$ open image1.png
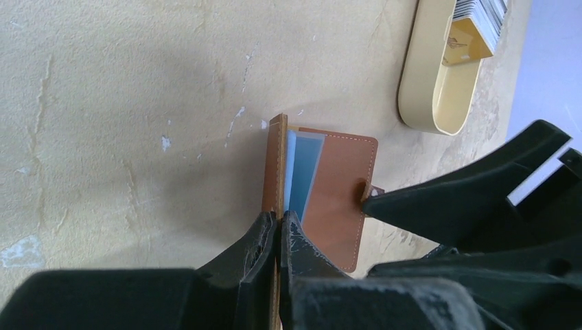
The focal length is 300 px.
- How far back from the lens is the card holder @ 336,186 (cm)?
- around 21.2 centimeters
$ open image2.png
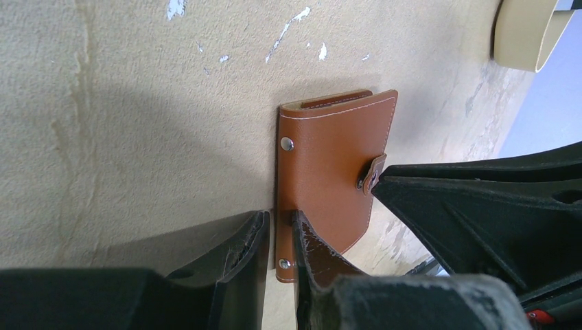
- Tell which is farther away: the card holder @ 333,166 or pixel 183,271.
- the card holder @ 333,166
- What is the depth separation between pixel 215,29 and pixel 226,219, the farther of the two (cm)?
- around 3.7 centimeters
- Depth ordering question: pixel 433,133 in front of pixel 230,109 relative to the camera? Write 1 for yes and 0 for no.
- 0
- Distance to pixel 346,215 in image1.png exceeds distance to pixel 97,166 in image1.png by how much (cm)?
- around 6.2 centimeters
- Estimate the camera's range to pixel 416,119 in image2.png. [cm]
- around 24.5 centimeters
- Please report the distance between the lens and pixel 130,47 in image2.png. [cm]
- around 8.3 centimeters
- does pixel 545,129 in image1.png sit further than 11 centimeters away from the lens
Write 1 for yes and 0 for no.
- 1
